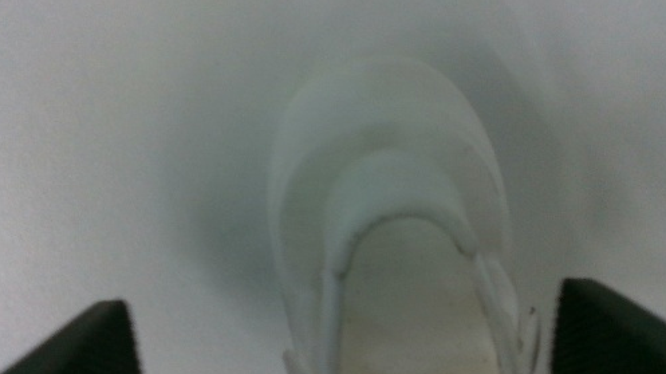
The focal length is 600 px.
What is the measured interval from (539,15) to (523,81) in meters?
0.013

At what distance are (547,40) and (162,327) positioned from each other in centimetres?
10.2

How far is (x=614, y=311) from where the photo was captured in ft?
0.334

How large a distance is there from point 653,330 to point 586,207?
0.039 metres

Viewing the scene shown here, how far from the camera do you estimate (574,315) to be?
11.4cm

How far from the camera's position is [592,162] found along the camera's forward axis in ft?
0.413

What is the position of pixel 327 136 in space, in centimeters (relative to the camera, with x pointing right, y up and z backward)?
(-0.1, 1.0, -12.3)

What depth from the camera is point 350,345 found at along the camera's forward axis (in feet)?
0.406

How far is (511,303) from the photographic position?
13.7 centimetres

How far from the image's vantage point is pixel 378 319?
0.124 m

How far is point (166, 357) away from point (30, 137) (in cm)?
5.7

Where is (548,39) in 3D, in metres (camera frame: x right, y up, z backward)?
(0.042, 0.029, -0.119)

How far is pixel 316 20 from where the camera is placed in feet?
0.385

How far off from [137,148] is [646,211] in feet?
0.351

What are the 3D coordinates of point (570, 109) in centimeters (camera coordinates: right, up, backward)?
(4.7, 1.6, -12.3)

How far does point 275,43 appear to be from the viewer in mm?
119

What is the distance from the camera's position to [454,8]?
117 millimetres
